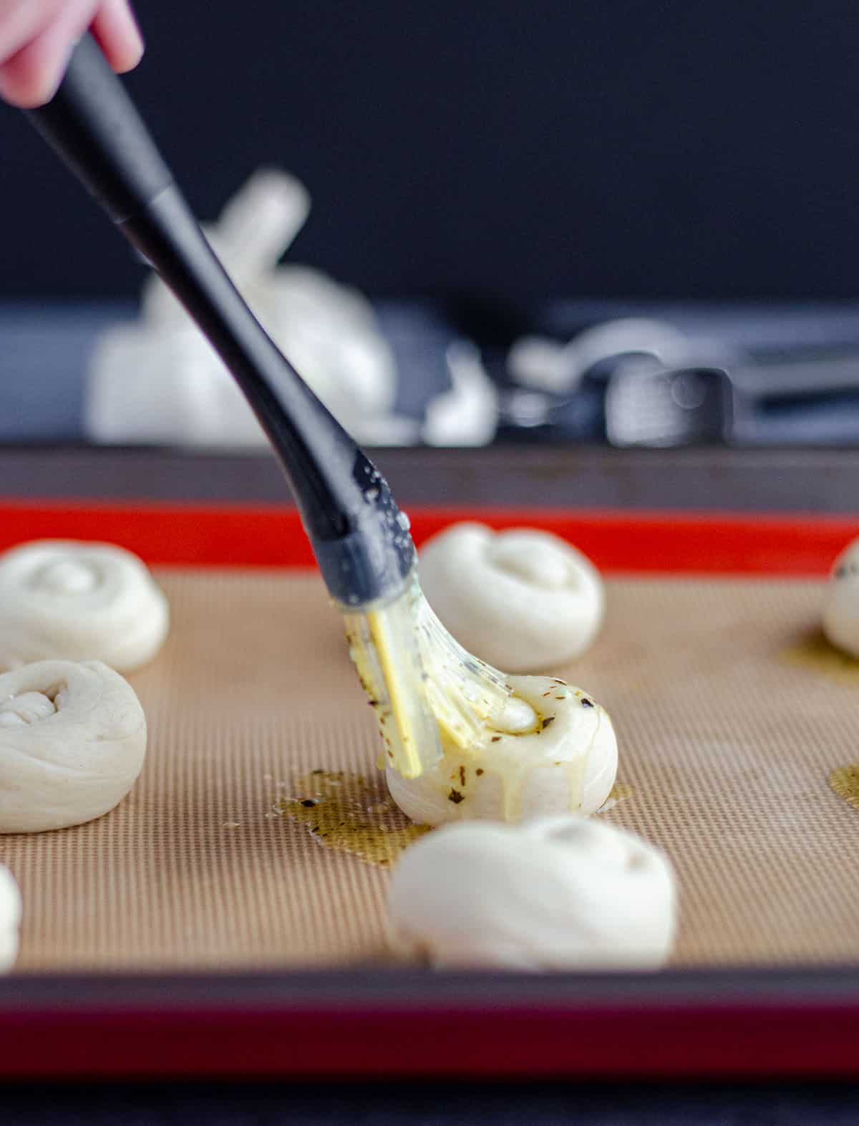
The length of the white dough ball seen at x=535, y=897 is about 2.3 inches.
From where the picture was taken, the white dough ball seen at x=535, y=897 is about 15.9 inches away.
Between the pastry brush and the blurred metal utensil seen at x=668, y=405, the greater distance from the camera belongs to the blurred metal utensil.
